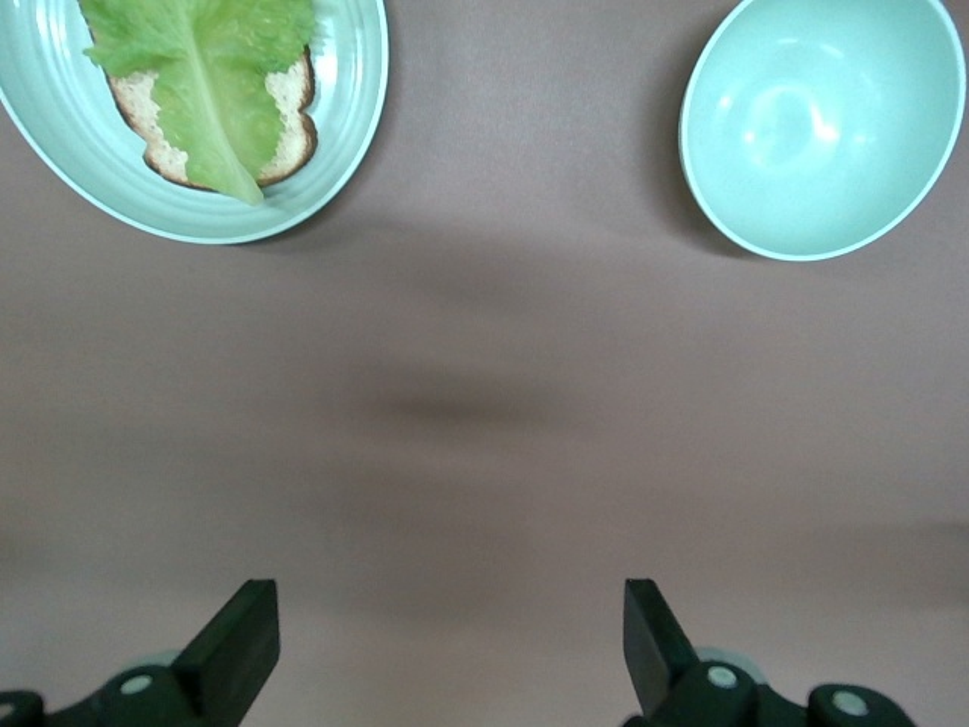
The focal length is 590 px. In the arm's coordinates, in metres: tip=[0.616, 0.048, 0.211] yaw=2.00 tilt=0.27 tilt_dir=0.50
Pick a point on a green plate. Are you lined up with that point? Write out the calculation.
Green plate: pixel (55, 94)
Where the gripper would land: (465, 348)
Offset right in the image ~ -0.207 m
Offset up in the image ~ 0.148 m
Image right, in the arm's axes = (cos(yaw), sin(yaw)) = (cos(2.00), sin(2.00)) = (-0.416, 0.909)
Image up, in the arm's axes = (-sin(yaw), cos(yaw)) = (-0.909, -0.416)
Move = offset right * image right + offset up * image up = -0.207 * (-0.416, 0.909) + 0.148 * (-0.909, -0.416) = (-0.048, -0.250) m
New position = tip + move = (0.616, 0.048) + (-0.048, -0.250) = (0.568, -0.202) m
Distance to move = sqrt((-0.048)**2 + (-0.250)**2) = 0.255 m
Lined up (within 0.02 m)? 0.255 >= 0.02, so no
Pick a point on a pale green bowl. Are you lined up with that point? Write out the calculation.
Pale green bowl: pixel (822, 117)
Where the gripper would land: (465, 348)
Offset right in the image ~ 0.200 m
Offset up in the image ~ 0.131 m
Image right, in the arm's axes = (cos(yaw), sin(yaw)) = (cos(2.00), sin(2.00)) = (-0.416, 0.909)
Image up, in the arm's axes = (-sin(yaw), cos(yaw)) = (-0.909, -0.416)
Move = offset right * image right + offset up * image up = 0.200 * (-0.416, 0.909) + 0.131 * (-0.909, -0.416) = (-0.202, 0.127) m
New position = tip + move = (0.616, 0.048) + (-0.202, 0.127) = (0.414, 0.175) m
Distance to move = sqrt((-0.202)**2 + 0.127**2) = 0.239 m
Lined up (within 0.02 m)? 0.239 >= 0.02, so no
